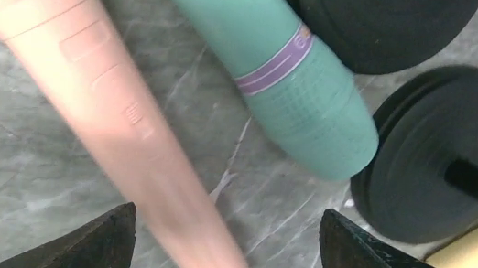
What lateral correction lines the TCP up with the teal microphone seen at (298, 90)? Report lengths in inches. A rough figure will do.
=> Right 1in.
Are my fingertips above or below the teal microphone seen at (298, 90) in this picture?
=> Below.
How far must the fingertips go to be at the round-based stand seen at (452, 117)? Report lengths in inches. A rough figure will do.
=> 6in.
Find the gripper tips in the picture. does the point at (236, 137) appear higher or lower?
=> Higher.
